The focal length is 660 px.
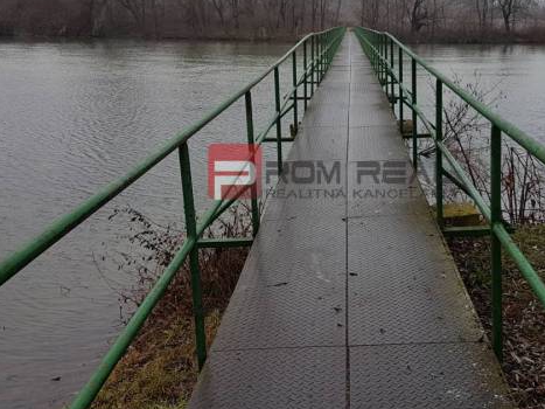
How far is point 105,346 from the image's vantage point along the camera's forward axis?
6458 millimetres

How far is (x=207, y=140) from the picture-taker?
1330 cm

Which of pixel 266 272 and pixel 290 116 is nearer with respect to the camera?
pixel 266 272

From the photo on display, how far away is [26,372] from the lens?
6.13m

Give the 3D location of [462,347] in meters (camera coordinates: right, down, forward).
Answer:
(0.85, 0.64, 2.91)

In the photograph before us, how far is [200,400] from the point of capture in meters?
2.71

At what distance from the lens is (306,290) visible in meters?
3.66

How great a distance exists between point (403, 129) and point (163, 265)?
3347mm

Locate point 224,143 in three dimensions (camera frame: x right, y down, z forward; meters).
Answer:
(-0.91, -1.19, 12.79)

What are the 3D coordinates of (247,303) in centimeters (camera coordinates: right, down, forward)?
(-13, 53, 357)

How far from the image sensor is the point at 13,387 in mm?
5882

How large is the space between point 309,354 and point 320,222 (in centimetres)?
189

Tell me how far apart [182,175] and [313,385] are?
109 centimetres

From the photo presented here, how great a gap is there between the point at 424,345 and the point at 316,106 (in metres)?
7.62

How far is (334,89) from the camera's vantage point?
41.2 ft

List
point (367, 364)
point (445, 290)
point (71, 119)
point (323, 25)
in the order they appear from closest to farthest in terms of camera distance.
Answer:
1. point (367, 364)
2. point (445, 290)
3. point (71, 119)
4. point (323, 25)

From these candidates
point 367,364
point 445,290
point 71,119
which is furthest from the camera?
point 71,119

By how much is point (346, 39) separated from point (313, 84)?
33152 mm

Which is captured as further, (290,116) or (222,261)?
(290,116)

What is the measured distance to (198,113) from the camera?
16.6 meters

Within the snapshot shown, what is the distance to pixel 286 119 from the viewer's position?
12.7 m

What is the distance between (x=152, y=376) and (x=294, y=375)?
231cm
